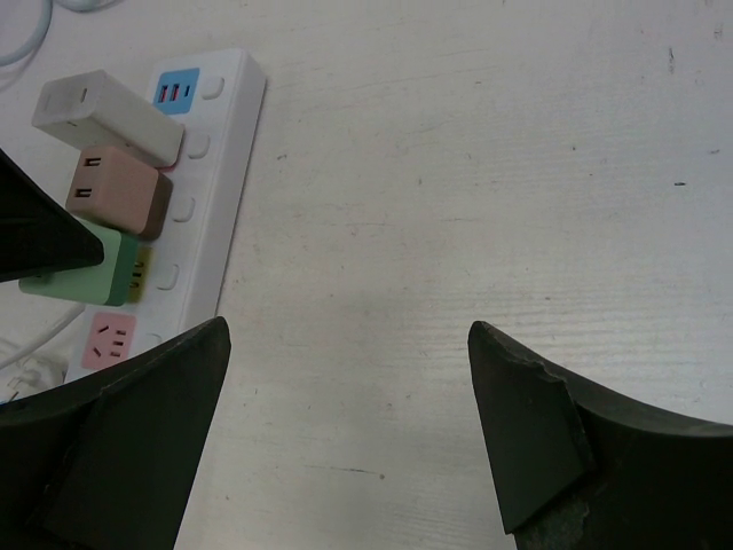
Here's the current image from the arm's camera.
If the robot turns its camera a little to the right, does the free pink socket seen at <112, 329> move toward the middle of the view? no
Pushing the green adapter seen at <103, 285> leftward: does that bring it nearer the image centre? no
